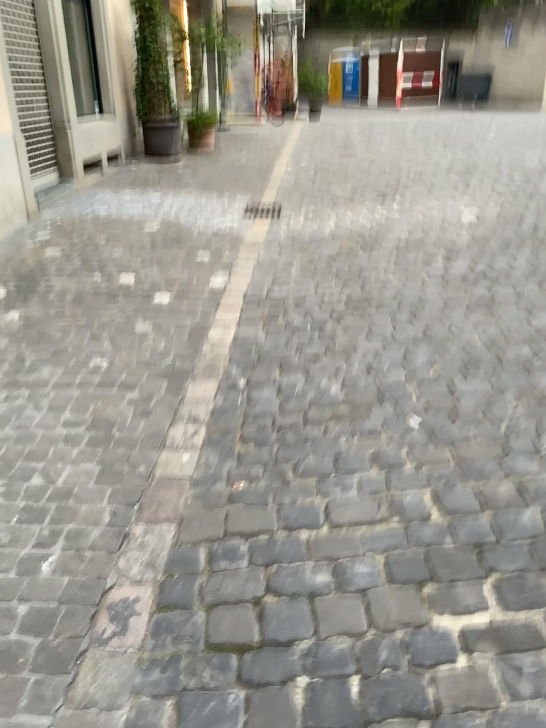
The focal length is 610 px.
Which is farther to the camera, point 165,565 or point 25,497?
point 25,497

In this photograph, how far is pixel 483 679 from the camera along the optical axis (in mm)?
1474

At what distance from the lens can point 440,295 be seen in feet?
11.8

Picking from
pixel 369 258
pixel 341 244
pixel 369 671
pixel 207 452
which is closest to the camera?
pixel 369 671

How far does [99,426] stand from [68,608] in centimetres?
92

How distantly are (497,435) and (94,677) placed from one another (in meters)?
1.62

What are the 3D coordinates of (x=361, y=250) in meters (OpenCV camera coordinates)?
(0.64, -0.82, 4.47)

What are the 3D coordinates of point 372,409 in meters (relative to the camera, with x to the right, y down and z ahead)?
(0.42, 0.20, 2.56)

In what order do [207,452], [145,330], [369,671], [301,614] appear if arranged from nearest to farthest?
[369,671] < [301,614] < [207,452] < [145,330]

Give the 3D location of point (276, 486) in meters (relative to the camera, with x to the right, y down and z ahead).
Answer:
(0.01, 0.45, 2.18)

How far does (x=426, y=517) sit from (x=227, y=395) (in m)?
1.11

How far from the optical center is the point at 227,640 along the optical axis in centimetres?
164

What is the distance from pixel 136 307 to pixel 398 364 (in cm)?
164

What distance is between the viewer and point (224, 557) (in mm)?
1896

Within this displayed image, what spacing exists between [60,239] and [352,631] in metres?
4.12

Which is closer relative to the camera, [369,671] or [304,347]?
[369,671]

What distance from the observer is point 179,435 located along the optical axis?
250cm

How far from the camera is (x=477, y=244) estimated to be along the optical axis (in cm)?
441

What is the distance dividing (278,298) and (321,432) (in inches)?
57.1

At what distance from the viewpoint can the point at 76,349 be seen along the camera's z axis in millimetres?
3137

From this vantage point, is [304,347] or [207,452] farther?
[304,347]

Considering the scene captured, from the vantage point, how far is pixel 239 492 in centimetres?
217

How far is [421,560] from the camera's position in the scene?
182 centimetres
